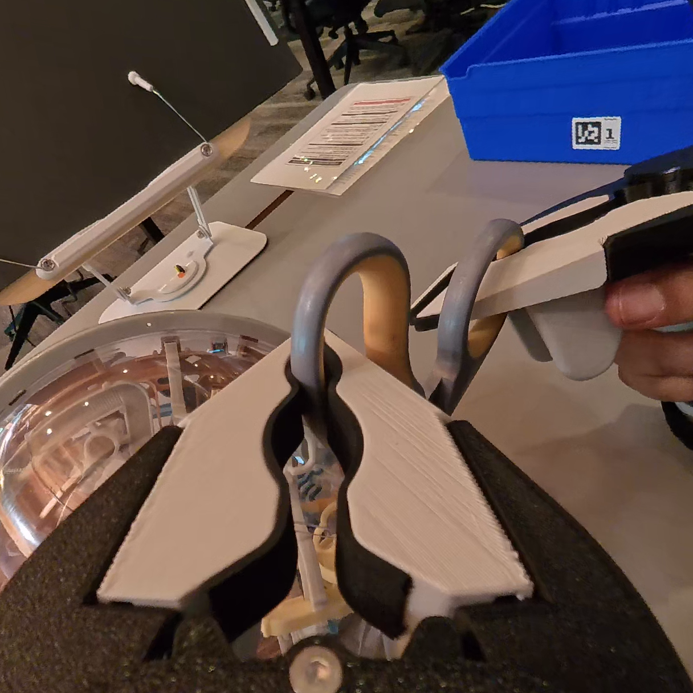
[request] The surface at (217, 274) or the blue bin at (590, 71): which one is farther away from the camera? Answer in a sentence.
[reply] Between the surface at (217, 274) and the blue bin at (590, 71), the greater distance from the camera belongs to the surface at (217, 274).
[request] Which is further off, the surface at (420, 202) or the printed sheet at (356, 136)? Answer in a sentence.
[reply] Of the surface at (420, 202) and the printed sheet at (356, 136), the more remote from the camera is the printed sheet at (356, 136).
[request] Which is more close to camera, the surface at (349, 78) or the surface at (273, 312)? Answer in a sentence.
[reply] Between the surface at (349, 78) and the surface at (273, 312), the one that comes first in depth is the surface at (273, 312).
